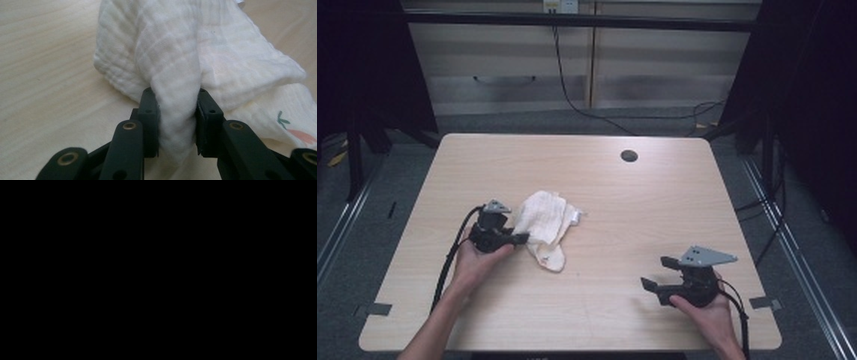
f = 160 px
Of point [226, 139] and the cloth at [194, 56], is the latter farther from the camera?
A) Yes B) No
A)
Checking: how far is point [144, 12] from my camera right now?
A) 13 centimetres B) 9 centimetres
B)
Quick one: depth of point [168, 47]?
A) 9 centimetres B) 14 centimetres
A)
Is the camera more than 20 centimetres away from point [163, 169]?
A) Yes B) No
B)
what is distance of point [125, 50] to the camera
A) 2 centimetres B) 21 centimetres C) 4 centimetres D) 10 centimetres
D)
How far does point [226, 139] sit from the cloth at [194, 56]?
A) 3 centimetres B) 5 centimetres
B)
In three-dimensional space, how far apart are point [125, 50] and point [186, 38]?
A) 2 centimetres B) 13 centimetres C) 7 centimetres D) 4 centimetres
D)
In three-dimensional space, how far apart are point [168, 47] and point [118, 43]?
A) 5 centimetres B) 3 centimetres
B)
